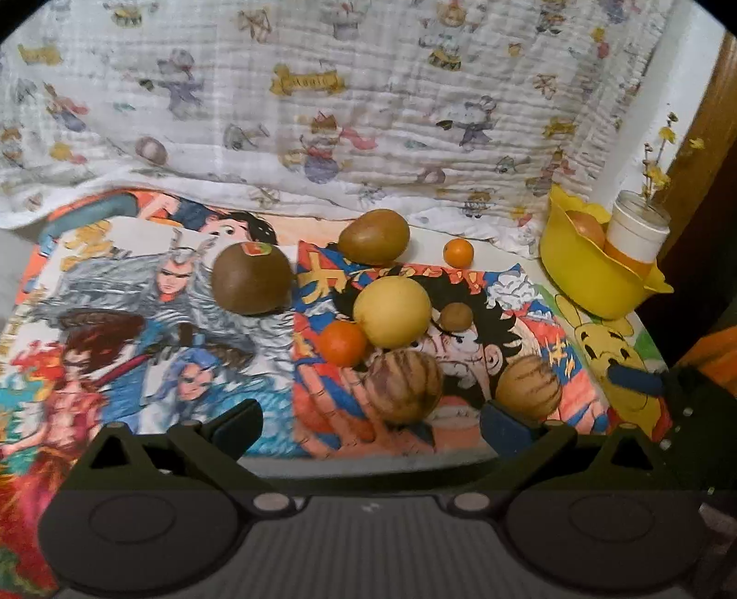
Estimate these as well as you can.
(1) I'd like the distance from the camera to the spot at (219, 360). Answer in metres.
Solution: 0.222 meters
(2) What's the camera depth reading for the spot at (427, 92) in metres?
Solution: 0.287 meters
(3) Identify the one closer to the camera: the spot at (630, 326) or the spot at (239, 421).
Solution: the spot at (239, 421)
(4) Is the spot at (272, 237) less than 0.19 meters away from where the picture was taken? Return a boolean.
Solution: false
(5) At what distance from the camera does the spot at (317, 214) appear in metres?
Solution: 0.356 meters
